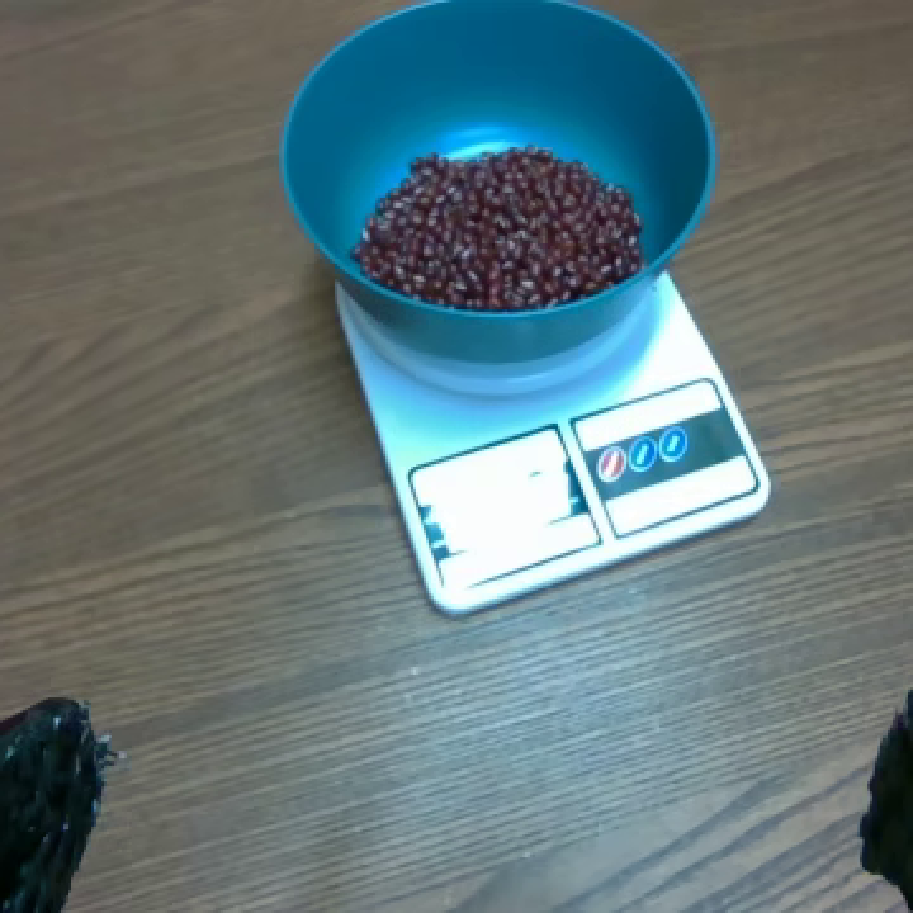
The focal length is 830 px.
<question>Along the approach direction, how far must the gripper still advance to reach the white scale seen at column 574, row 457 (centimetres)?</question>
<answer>24.6 centimetres</answer>
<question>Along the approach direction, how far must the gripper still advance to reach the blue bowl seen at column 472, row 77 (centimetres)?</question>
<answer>34.4 centimetres</answer>
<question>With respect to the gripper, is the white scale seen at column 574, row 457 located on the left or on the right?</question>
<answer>right</answer>
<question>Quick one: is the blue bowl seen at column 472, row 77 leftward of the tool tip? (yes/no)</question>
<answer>yes</answer>
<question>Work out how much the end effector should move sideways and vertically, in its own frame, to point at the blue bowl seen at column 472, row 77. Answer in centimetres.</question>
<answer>left 1.3 centimetres, up 6.4 centimetres</answer>
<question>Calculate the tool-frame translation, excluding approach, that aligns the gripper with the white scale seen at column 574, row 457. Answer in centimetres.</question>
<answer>right 3.1 centimetres, down 8.2 centimetres</answer>
